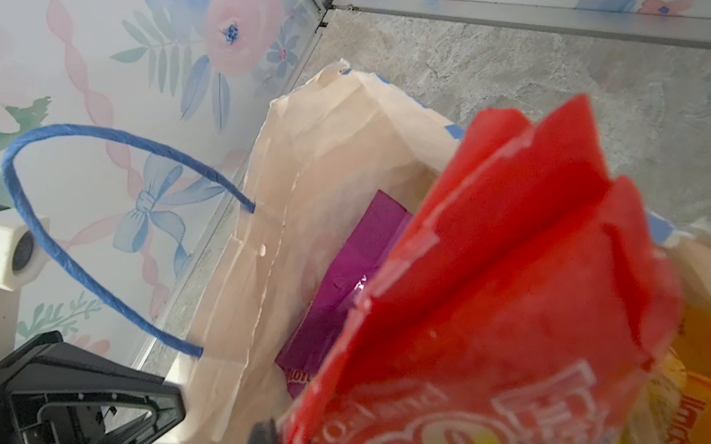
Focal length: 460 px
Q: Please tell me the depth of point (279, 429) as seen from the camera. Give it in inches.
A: 3.5 in.
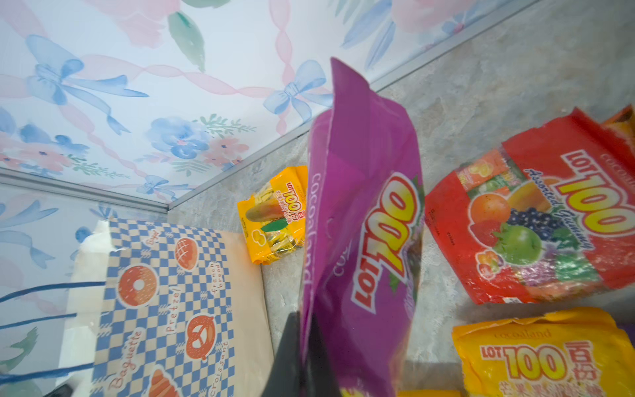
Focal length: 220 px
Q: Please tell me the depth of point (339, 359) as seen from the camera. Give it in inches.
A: 2.7 in.
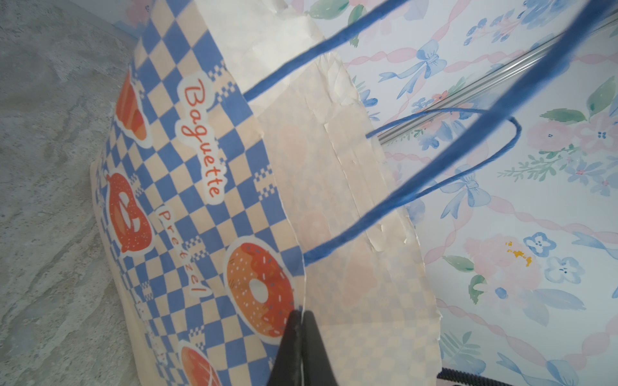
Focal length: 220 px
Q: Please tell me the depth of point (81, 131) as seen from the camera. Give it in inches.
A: 10.5 in.
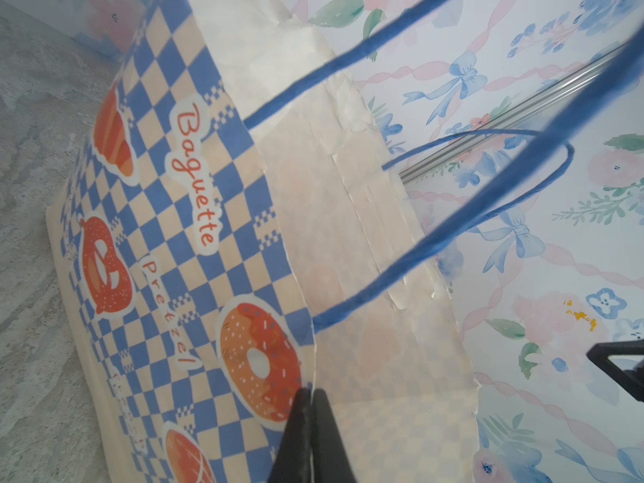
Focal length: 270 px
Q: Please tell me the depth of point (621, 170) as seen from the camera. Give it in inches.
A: 26.8 in.
